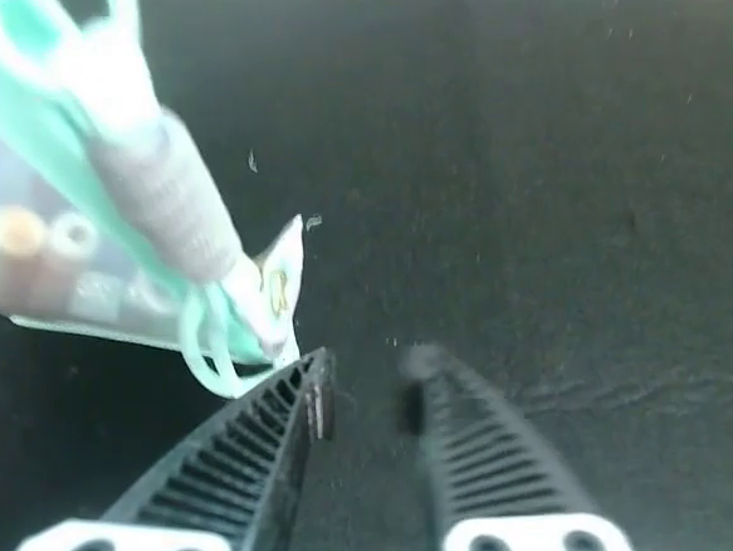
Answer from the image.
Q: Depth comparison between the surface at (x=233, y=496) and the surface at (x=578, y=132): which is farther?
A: surface at (x=578, y=132)
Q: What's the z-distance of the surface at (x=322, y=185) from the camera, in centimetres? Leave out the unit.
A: 31.1
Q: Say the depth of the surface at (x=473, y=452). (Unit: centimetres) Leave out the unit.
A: 9.6
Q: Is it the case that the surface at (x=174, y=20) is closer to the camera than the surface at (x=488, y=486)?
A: No.
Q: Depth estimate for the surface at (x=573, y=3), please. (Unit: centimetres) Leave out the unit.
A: 37.5
